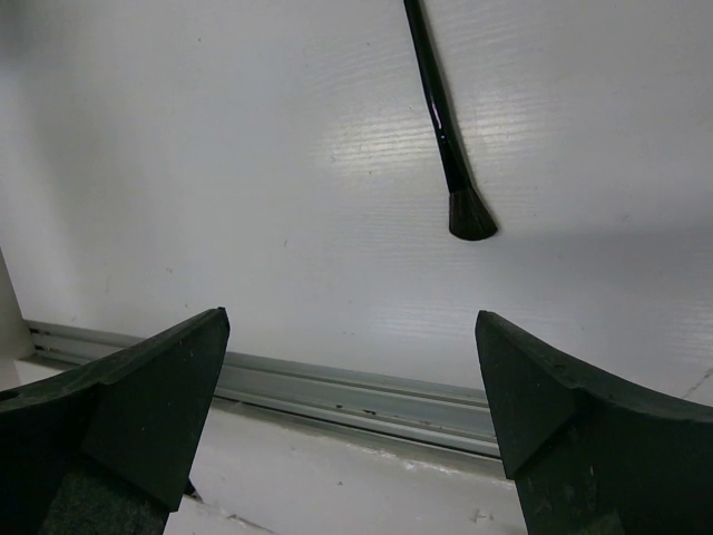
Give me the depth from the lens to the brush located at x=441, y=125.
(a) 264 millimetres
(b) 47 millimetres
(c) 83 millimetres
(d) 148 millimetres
a
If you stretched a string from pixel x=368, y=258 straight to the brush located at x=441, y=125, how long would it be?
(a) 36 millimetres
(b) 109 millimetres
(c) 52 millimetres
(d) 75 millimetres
b
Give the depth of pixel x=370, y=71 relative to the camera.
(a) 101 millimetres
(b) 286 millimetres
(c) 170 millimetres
b
